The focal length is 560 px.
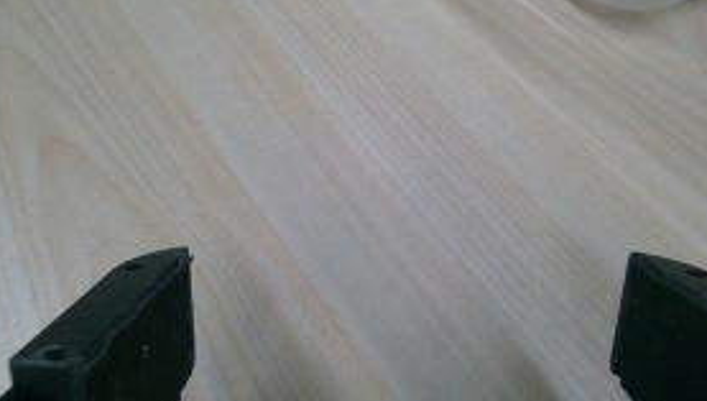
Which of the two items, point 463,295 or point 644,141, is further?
point 644,141

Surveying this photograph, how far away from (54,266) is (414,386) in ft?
0.295

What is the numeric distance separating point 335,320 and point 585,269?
0.197ft

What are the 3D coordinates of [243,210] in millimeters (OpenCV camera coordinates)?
(-28, 3, 139)

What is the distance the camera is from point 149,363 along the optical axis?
7.6 centimetres

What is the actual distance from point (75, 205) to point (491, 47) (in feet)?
0.404

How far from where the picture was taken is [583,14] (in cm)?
17.3

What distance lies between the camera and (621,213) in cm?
13.7

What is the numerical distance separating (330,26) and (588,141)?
8.2 centimetres

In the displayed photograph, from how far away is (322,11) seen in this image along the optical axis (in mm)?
175

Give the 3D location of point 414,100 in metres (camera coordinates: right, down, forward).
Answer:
(0.017, -0.027, 0.156)

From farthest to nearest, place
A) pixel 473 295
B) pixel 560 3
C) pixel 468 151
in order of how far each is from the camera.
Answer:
pixel 560 3
pixel 468 151
pixel 473 295

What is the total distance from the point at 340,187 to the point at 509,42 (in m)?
0.070

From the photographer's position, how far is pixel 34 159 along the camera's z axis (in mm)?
148

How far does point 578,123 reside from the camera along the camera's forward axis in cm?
15.1

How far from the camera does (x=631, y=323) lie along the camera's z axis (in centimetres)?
8.8

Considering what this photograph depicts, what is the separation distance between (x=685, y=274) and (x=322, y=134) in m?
0.094

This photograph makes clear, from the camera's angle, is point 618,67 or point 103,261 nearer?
point 103,261

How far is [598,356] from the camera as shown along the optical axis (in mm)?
119

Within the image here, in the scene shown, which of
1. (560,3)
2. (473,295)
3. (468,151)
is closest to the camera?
(473,295)

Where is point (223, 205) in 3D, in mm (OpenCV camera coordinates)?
(-33, 1, 140)

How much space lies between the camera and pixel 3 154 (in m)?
0.149
